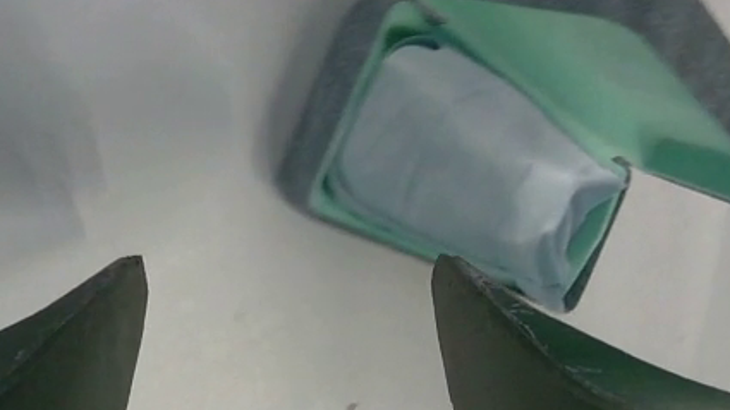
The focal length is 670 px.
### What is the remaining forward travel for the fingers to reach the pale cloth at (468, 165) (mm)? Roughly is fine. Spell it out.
seventy millimetres

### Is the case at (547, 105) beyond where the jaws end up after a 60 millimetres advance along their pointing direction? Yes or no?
yes

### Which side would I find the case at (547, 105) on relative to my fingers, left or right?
right

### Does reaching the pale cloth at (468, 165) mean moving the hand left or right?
right

